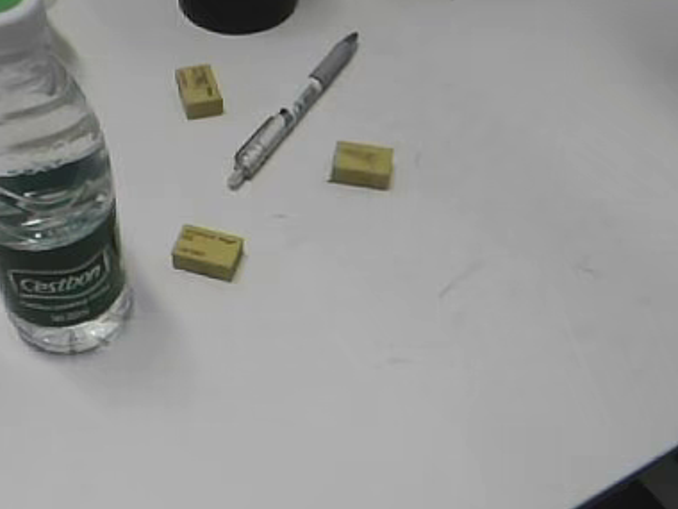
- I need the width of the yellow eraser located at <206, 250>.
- 23 mm.
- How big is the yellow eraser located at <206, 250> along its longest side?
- 32 mm.
